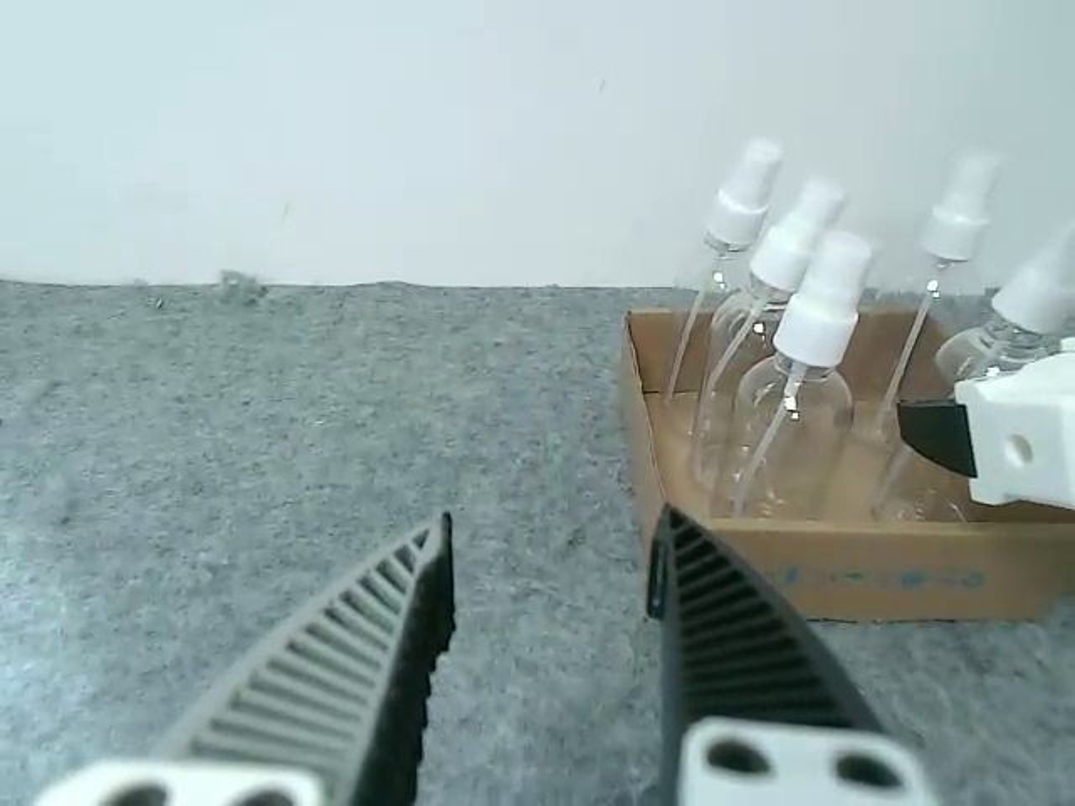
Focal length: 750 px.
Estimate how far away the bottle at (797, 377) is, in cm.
28.3
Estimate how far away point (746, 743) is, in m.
0.074
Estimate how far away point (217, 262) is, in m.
0.526
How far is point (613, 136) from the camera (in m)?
0.465
